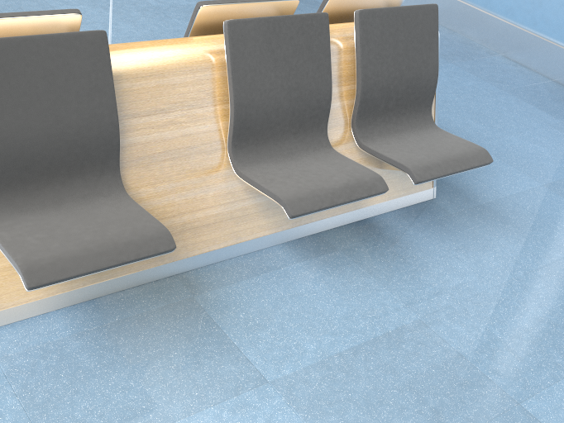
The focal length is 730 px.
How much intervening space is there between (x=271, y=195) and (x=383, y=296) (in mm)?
650

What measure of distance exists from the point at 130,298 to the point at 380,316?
959 millimetres

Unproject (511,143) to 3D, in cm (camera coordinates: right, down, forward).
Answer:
(136, -40, 443)

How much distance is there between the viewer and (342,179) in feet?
9.33

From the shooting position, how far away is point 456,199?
3729mm

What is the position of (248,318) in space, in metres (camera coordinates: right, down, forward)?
(-0.12, 0.40, 2.69)

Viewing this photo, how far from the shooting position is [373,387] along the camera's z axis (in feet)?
8.20

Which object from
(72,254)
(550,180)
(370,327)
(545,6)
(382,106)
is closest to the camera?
(72,254)

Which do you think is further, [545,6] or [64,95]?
[545,6]

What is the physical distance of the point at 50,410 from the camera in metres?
2.18

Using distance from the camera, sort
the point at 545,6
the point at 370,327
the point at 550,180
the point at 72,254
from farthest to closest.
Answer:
the point at 545,6 → the point at 550,180 → the point at 370,327 → the point at 72,254

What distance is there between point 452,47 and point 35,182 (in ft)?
13.7

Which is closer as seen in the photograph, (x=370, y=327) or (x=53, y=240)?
(x=53, y=240)

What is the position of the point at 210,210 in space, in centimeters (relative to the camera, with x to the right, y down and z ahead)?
(-28, 0, 288)

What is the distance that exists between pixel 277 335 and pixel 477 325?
0.83 meters

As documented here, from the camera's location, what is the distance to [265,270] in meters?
2.95

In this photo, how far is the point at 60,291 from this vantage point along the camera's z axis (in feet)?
8.36

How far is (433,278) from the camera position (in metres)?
3.11

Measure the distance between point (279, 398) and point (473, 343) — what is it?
2.80 ft

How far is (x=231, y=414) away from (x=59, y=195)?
92cm

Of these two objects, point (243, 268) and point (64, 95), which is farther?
point (243, 268)

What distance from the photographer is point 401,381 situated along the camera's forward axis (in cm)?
255

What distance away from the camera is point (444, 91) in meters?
4.97
